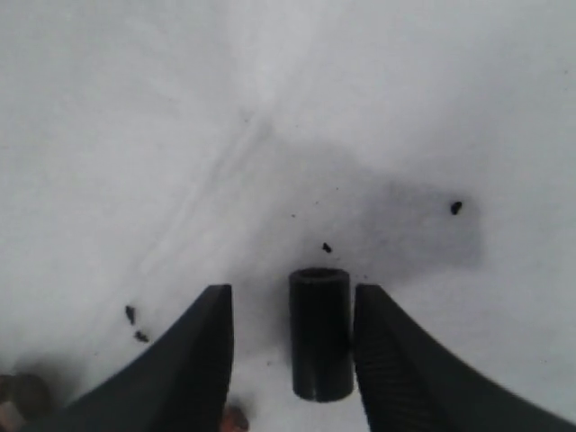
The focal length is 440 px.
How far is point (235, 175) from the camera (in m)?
0.133
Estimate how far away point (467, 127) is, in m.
0.140
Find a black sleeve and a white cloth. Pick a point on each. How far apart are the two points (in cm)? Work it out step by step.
Black sleeve: pixel (320, 335), depth ≈ 12.2 cm
White cloth: pixel (136, 134), depth ≈ 13.0 cm
Difference across the image ≈ 7.7 cm
Depth difference = 13.0 - 12.2 = 0.8 cm
Straight-line distance = √(difference across the image² + depth difference²) = √(7.7² + 0.8²) = 7.7 cm
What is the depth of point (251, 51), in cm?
13.3
